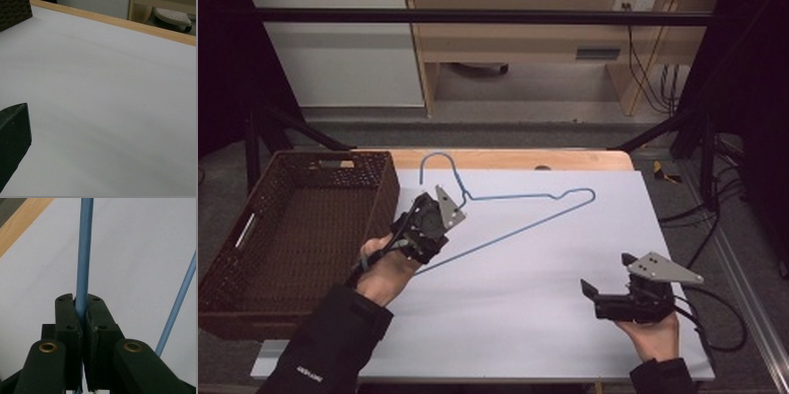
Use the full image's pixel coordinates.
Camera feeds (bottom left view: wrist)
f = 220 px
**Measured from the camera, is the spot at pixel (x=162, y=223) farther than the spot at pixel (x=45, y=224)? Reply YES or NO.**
NO

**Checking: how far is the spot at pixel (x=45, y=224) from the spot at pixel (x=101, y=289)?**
about 17.8 centimetres

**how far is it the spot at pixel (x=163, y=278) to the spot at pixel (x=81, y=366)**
about 23.9 centimetres

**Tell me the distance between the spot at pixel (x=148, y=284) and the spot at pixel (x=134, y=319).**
about 4.9 centimetres

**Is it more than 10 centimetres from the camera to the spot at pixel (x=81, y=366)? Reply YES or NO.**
NO

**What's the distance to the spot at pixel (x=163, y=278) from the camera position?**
about 30.0 centimetres

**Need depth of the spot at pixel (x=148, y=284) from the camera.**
about 30.2 centimetres

